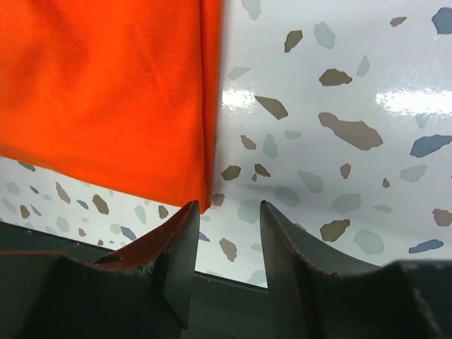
Does the orange t-shirt at pixel (109, 81) lie left or right of the jaws?
[A] left
[B] right
[A]
Along the approach axis only, how far from the fingertips to the orange t-shirt at pixel (109, 81)?
[A] 1 inch
[B] 2 inches
[B]
